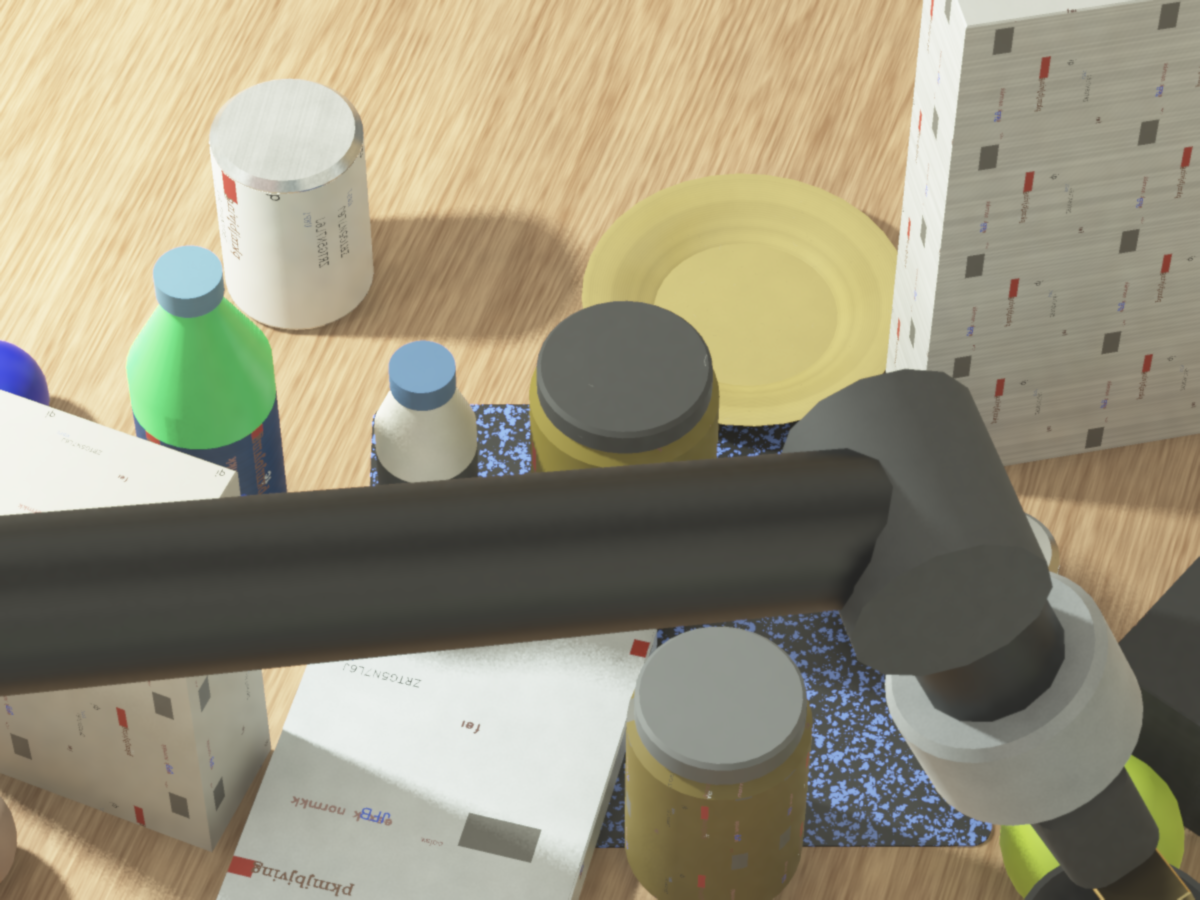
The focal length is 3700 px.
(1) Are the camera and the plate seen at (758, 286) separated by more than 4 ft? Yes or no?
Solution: Yes.
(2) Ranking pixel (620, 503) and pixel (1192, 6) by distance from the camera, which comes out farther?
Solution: pixel (1192, 6)
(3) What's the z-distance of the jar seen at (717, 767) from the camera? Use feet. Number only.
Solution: 5.0
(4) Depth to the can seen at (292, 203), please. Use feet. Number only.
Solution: 5.8
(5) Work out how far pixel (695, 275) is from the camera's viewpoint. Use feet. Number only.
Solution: 6.1
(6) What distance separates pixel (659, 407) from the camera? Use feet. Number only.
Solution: 5.3
